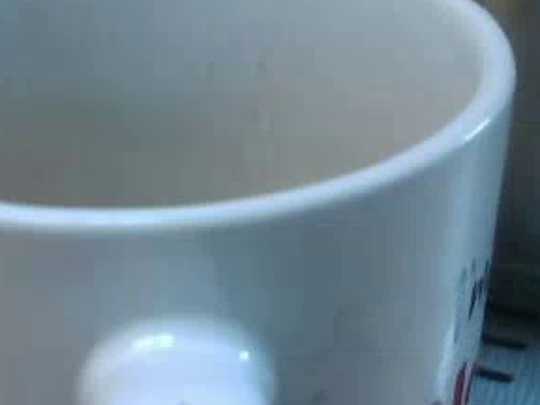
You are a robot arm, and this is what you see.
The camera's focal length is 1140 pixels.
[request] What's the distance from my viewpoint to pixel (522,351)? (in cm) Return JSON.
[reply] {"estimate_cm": 31.3}
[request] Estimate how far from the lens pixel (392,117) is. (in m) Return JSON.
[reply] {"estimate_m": 0.164}
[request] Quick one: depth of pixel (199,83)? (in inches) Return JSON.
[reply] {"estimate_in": 7.0}
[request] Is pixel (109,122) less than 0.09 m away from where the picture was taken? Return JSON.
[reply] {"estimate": false}
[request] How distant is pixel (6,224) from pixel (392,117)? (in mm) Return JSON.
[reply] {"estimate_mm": 72}
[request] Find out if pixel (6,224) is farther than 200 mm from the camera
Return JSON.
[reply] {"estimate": false}
